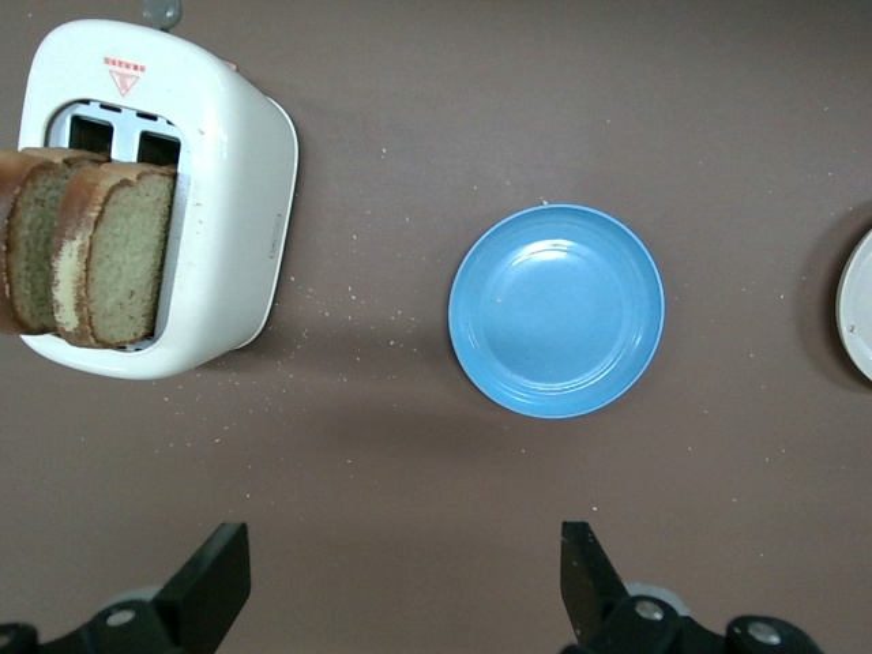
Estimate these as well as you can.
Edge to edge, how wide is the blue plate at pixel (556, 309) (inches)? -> It's about 7.8 inches across.
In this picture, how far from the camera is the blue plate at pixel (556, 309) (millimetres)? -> That's 500 millimetres.
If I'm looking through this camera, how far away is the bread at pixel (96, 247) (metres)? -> Roughly 0.267 metres.
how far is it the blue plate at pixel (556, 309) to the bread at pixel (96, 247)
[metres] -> Around 0.369 metres.
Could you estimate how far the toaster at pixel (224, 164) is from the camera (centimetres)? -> Close to 32.7 centimetres.
